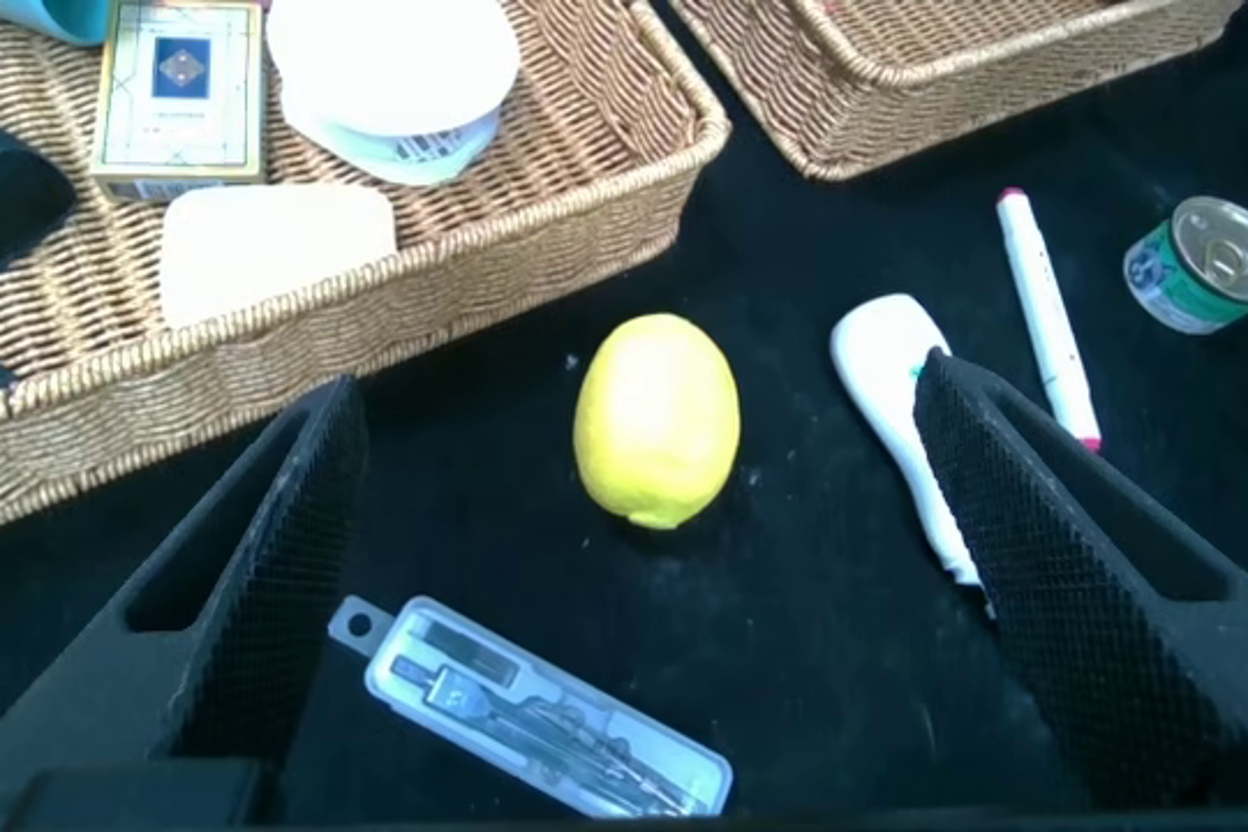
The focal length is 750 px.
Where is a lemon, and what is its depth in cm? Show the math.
Location: (657, 421)
Opposite edges: (657, 315), (657, 530)
Apparent span = 530 - 315 = 215 px
Physical span ≈ 7.9 cm
Depth = focal length * physical span / apparent span = 750 * 7.9 / 215 = 27.6 cm
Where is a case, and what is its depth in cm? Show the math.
Location: (537, 712)
Opposite edges: (521, 779), (576, 677)
Apparent span = sqrt((576 - 521)^2 + (779 - 677)^2) = 116 px
Physical span ≈ 3.6 cm
Depth = focal length * physical span / apparent span = 750 * 3.6 / 116 = 23.3 cm
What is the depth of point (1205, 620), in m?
0.072
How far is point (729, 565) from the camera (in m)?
0.296
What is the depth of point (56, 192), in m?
0.286
